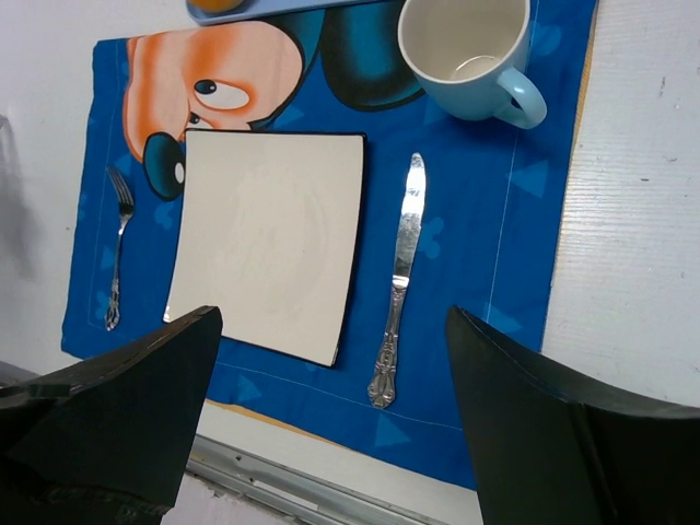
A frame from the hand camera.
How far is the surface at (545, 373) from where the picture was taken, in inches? Approx. 3.5 in
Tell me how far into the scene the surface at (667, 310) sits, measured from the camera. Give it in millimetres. Approx. 304 mm
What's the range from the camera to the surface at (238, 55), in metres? Approx. 0.463 m
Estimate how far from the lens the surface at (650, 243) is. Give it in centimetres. Approx. 30.9 cm
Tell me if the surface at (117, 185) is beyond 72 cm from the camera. No
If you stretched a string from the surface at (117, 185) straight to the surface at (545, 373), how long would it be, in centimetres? Approx. 56.8 cm
